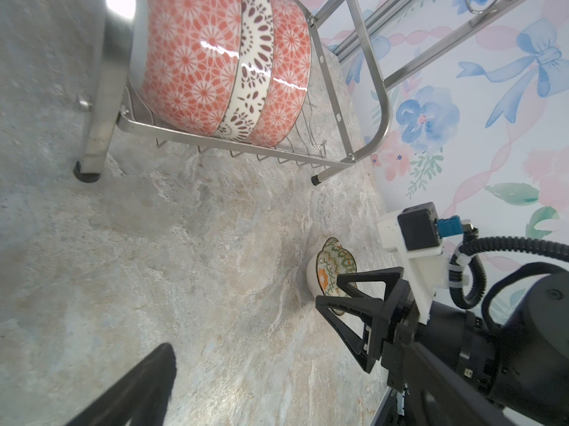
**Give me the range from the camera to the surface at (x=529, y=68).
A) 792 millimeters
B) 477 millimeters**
B)

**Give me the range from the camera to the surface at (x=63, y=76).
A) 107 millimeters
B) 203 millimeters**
B)

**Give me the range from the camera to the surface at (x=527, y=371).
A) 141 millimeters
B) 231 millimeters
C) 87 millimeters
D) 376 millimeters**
A)

